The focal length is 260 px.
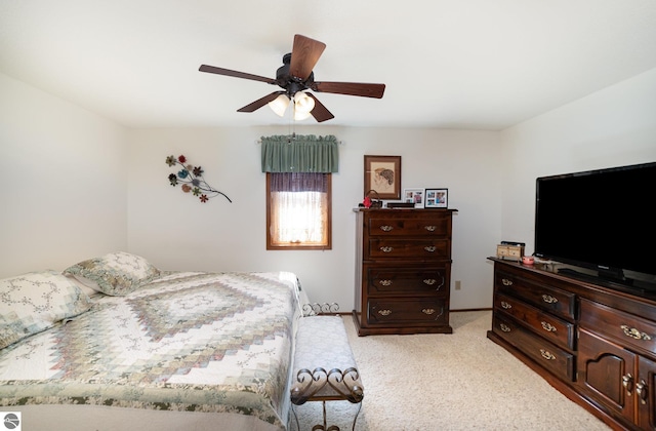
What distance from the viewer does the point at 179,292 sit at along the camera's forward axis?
219 centimetres

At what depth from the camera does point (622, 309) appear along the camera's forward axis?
1.60 m

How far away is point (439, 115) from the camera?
2.90 metres

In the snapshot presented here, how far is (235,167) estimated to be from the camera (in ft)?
10.9

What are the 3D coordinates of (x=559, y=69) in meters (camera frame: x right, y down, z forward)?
(1.69, -1.07, 1.91)

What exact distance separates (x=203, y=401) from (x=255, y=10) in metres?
1.84

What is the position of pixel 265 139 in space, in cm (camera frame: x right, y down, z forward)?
(-77, -95, 323)

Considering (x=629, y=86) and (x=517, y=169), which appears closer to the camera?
(x=629, y=86)

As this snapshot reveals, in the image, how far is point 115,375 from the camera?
113cm

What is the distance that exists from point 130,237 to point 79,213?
729 mm

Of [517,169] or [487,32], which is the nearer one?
[487,32]

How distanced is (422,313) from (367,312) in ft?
2.04

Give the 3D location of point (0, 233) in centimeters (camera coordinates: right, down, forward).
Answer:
(-248, 14, 197)

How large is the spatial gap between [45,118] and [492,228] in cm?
496

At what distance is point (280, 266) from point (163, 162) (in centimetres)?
198

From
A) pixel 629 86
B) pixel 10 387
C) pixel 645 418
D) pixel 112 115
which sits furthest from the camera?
pixel 112 115

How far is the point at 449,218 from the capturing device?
9.39ft

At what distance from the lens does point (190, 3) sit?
1.31 metres

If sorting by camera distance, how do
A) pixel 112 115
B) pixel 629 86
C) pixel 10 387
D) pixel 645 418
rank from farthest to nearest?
pixel 112 115
pixel 629 86
pixel 645 418
pixel 10 387

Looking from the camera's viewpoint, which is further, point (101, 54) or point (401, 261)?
point (401, 261)

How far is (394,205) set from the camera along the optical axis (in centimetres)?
298

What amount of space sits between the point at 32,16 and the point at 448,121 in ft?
11.4

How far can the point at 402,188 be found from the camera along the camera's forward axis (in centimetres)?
340
